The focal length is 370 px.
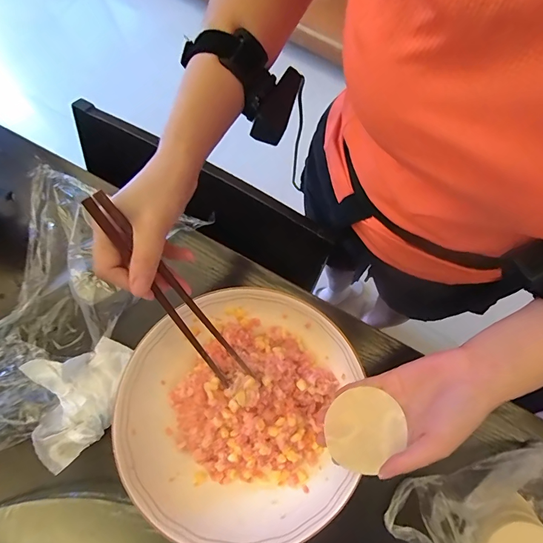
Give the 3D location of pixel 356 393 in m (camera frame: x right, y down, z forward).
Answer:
(0.079, 0.114, 0.336)

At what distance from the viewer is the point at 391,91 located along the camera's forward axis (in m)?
0.216

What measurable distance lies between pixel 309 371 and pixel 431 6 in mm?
335

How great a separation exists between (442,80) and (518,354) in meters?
0.207

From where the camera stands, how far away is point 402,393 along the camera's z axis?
31.9 centimetres

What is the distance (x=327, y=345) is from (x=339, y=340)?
2.3cm

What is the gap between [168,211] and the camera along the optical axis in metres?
0.297

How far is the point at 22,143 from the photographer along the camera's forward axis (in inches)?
27.38

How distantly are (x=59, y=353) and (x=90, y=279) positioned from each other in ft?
0.358

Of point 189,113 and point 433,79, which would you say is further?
point 189,113

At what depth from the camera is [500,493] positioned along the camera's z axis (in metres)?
0.369

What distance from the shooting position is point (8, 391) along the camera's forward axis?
0.459 metres

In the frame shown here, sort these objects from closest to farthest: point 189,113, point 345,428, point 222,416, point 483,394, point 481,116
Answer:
1. point 481,116
2. point 483,394
3. point 189,113
4. point 345,428
5. point 222,416

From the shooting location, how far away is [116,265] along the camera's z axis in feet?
0.972

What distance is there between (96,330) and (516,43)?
47.6cm

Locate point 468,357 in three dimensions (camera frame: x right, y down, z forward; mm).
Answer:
(157, 69, 284)

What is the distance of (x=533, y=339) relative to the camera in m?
0.272

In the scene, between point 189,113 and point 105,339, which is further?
point 105,339

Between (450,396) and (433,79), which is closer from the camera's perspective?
(433,79)

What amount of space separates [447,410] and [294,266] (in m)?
0.486

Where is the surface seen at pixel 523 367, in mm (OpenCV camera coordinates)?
(193, 74, 270)

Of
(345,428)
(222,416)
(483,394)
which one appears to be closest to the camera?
(483,394)

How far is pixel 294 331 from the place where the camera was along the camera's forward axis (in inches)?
17.19
